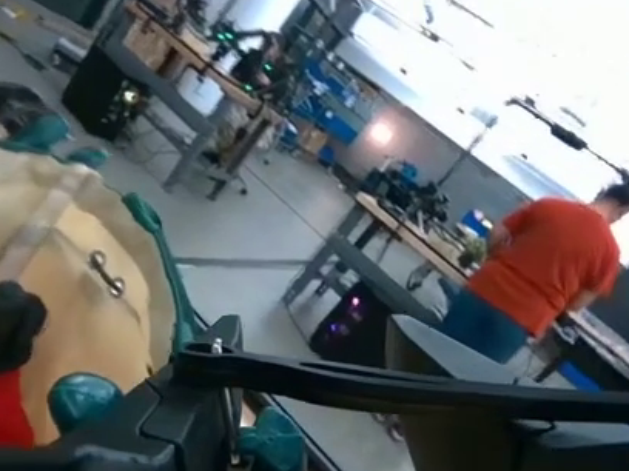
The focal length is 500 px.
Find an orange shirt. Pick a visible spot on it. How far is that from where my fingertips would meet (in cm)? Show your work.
Where the fingertips would meet: at (326, 342), depth ≈ 10.9 cm
Orange shirt: at (555, 262), depth ≈ 230.5 cm
Ahead = object depth − fingertip depth = 230.5 − 10.9 = 219.6 cm
Right of the fingertips ≈ 127.7 cm
Down from the fingertips ≈ 0.5 cm
Straight-line distance = √(ahead² + right² + down²) = √(219.6² + 127.7² + 0.5²) = 254.0 cm
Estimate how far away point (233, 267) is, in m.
3.195
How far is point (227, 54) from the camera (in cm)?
353.1
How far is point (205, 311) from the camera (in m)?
2.487
